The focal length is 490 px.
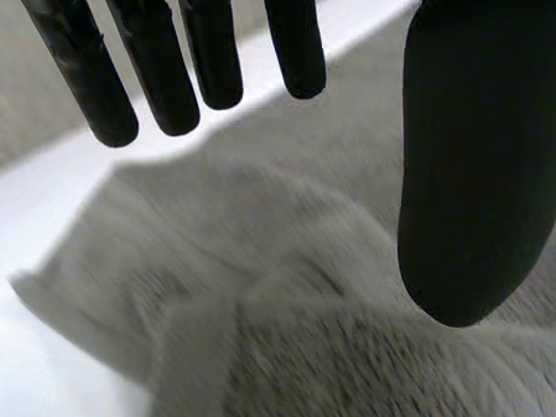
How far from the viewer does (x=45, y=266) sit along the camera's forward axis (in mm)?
397

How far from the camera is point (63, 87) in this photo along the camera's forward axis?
567 mm

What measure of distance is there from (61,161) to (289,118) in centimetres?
26.1

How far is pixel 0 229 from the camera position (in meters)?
0.471

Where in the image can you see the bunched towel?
(382, 397)

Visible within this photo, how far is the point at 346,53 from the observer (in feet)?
1.861

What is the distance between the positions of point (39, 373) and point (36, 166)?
0.982ft

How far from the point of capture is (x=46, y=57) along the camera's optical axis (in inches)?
21.49

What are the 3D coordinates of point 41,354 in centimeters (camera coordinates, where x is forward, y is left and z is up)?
(33.4, 16.1, -9.9)

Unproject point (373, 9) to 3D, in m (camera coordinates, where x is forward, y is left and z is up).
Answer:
(0.627, -0.126, 0.263)

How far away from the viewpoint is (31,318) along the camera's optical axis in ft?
1.184

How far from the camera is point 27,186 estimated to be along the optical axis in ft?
1.716

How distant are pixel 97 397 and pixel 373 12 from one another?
1.783ft

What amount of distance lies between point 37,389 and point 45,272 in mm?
102

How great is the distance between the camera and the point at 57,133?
583 millimetres
